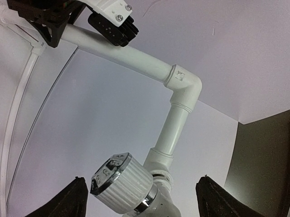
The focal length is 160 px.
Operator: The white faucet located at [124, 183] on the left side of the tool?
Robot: Yes
